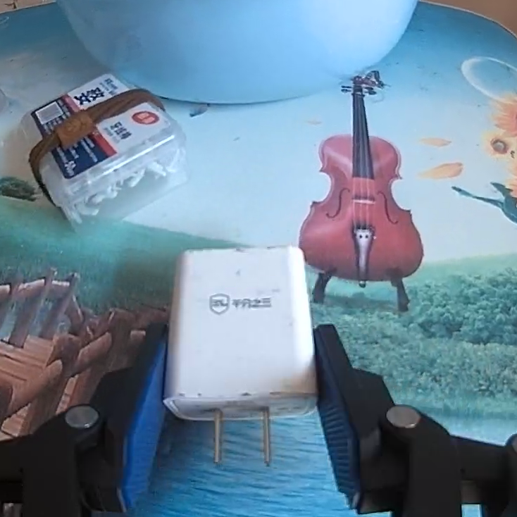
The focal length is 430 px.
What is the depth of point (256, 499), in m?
0.103
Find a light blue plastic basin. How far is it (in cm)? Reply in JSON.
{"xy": [276, 8], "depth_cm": 14.4}
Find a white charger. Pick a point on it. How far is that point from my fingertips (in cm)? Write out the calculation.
Where the fingertips would meet: at (247, 340), depth: about 12.9 cm
White charger: at (241, 329), depth: about 10.8 cm
Forward = object depth - fingertip depth = 10.8 - 12.9 = -2.1 cm
Right of the fingertips: about -0.2 cm
Down from the fingertips: about -0.9 cm
Total distance = sqrt(forward^2 + right^2 + down^2) = sqrt((-2.1)^2 + (-0.2)^2 + (-0.9)^2) = 2.3 cm
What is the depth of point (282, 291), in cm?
11.5
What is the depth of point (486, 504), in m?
0.062
